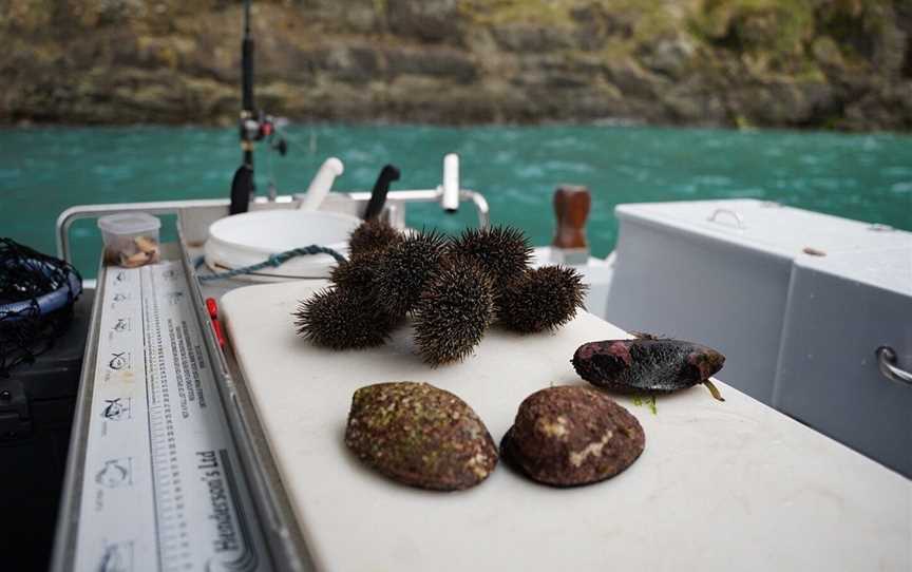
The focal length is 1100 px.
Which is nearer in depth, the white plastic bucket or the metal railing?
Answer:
From the camera's viewpoint, the closer of the white plastic bucket and the metal railing is the white plastic bucket.
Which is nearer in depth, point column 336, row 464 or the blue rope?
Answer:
From the camera's viewpoint, the closer of point column 336, row 464 and the blue rope is point column 336, row 464.
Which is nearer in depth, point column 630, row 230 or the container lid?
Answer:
From the camera's viewpoint, the closer of point column 630, row 230 and the container lid is the container lid.
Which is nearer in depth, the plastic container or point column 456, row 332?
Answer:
From the camera's viewpoint, the closer of the plastic container and point column 456, row 332 is point column 456, row 332.
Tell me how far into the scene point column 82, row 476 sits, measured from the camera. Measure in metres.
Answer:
The estimated depth of point column 82, row 476 from the camera is 1.23m.
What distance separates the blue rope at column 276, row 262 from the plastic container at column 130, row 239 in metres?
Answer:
The actual distance between the blue rope at column 276, row 262 and the plastic container at column 130, row 239 is close to 0.26m.
